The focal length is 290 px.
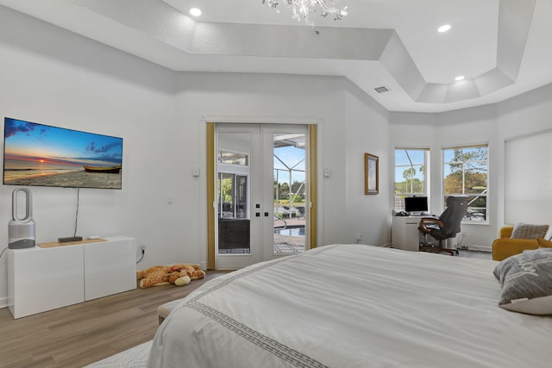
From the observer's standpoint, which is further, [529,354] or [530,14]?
[530,14]

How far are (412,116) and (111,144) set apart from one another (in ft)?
18.4

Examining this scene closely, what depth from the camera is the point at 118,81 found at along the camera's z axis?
3691 millimetres

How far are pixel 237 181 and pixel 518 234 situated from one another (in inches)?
146

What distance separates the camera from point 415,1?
309cm

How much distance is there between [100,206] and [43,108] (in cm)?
121

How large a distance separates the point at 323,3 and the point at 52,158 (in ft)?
10.2

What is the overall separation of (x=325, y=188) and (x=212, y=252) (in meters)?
1.90

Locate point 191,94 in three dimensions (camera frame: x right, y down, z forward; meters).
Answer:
(-1.22, -1.30, 4.20)

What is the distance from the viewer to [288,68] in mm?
4098

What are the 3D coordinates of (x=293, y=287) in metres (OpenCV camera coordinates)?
(0.08, 0.48, 1.35)

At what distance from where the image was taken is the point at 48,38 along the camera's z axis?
3102 mm

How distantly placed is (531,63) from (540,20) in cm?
117

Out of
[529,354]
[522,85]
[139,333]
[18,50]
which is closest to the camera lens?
[529,354]

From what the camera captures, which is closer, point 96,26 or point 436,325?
point 436,325

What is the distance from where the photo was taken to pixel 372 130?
5320 mm

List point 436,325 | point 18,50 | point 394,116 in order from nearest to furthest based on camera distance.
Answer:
point 436,325, point 18,50, point 394,116

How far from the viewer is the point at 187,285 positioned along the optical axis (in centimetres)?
344

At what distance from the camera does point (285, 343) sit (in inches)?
34.8

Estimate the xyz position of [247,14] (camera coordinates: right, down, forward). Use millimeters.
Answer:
(-334, -1962, 3346)

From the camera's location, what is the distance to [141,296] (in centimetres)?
311

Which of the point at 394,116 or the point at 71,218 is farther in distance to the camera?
the point at 394,116

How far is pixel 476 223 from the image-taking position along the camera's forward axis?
5.71 metres
